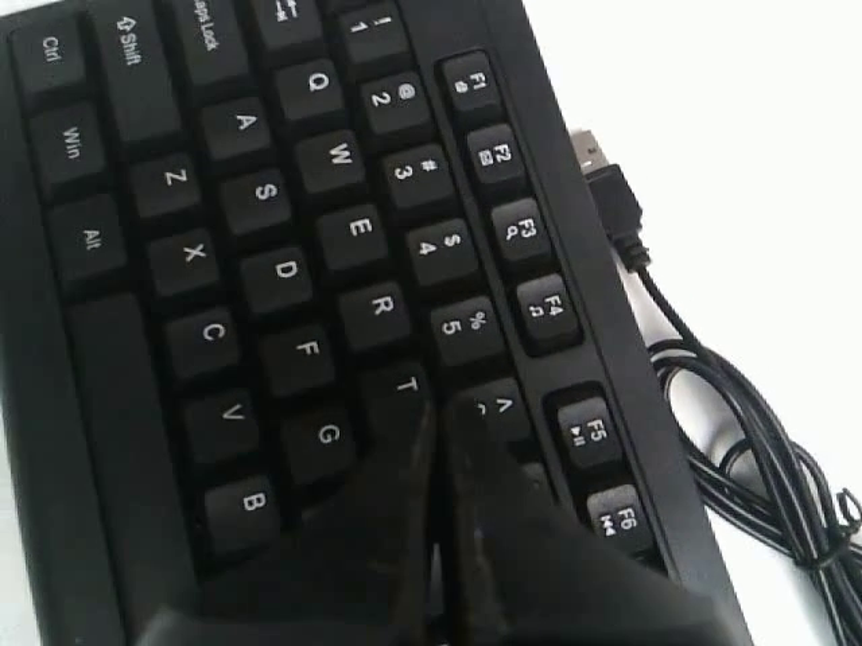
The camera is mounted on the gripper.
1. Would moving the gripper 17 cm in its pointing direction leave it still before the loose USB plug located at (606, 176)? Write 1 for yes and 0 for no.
0
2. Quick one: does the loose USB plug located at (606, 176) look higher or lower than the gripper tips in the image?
higher
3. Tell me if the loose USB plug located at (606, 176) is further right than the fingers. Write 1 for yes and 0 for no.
1
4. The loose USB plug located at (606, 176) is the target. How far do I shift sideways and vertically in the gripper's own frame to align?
4.6 cm right and 4.2 cm up
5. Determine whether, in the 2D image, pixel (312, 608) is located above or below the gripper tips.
below
